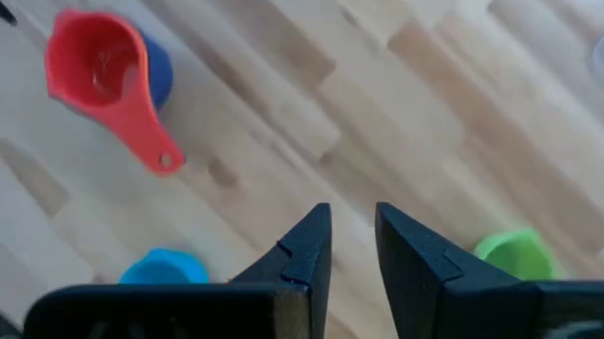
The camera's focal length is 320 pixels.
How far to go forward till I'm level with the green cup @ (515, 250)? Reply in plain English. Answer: The forward offset of the green cup @ (515, 250) from the gripper's fingertips along the tool axis is 14.4 cm.
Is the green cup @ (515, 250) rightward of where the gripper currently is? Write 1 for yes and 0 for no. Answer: 1
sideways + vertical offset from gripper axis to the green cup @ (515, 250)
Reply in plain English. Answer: To line the gripper up with the green cup @ (515, 250) in its own frame, it should move 15.8 cm right and 12.0 cm down.
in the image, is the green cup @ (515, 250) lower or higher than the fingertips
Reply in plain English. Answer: In the image, the green cup @ (515, 250) appears lower than the fingertips.
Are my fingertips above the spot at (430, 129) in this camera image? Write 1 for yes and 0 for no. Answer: 0.
